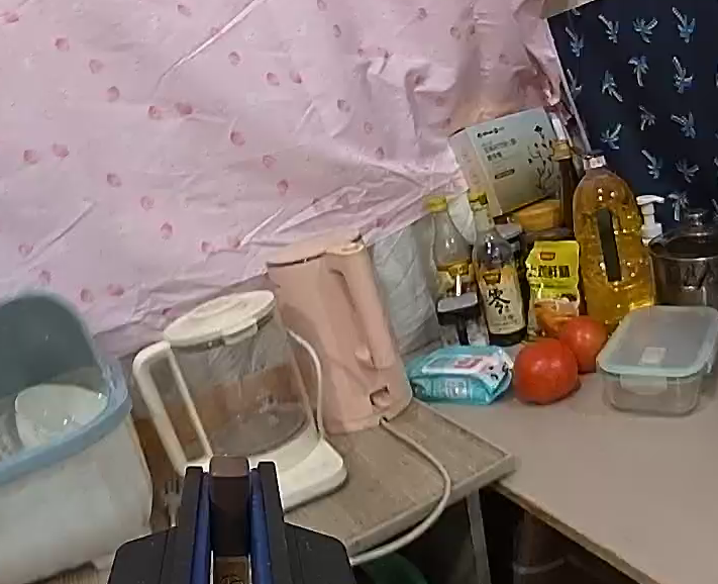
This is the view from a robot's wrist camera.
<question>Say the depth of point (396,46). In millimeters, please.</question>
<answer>1013 mm.</answer>
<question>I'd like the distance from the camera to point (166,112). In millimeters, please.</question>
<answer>832 mm.</answer>
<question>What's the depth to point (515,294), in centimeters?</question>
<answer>99.2 cm.</answer>
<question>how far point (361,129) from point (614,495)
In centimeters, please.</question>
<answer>66.2 cm.</answer>
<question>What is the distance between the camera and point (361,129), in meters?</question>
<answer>0.986 m.</answer>
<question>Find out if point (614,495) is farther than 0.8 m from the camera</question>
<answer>No.</answer>
